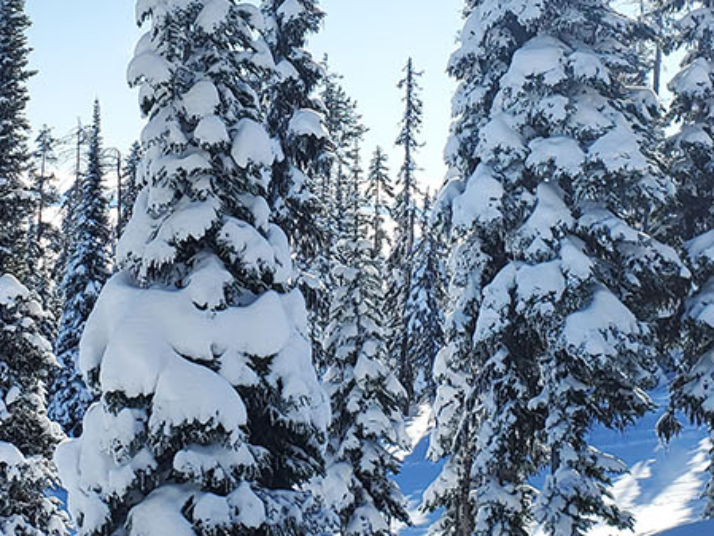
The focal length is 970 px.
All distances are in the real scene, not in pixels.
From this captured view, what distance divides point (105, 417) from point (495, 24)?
449 inches

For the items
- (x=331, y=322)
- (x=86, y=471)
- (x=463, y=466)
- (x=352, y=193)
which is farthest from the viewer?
(x=352, y=193)

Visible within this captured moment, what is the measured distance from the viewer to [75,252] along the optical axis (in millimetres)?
46002

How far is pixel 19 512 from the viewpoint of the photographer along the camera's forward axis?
78.9ft

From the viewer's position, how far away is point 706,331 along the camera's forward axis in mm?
21268

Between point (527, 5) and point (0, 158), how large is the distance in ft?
46.1

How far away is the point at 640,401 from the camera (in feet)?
63.2

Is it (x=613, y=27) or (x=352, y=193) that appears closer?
(x=613, y=27)

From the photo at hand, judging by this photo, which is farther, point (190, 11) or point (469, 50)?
point (469, 50)

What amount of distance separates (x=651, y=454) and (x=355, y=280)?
22.2 m

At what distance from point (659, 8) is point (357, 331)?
1241 cm

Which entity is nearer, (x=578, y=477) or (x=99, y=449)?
(x=99, y=449)

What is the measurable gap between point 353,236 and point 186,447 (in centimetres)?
2282

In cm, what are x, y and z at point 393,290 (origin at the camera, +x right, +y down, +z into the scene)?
(169, 118, 5377)

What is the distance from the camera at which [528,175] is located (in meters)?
18.5

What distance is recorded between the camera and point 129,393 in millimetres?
11127

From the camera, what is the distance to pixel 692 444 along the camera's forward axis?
47286 mm

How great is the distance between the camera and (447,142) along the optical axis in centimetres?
2000

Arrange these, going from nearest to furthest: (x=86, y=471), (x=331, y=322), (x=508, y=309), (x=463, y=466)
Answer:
(x=86, y=471) < (x=508, y=309) < (x=463, y=466) < (x=331, y=322)

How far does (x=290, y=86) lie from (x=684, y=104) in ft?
27.0

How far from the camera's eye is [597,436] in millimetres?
50859

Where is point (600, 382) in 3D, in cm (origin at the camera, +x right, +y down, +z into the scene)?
(419, 202, 1853)

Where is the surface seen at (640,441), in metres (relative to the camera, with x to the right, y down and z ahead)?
(12.79, 8.05, 49.03)
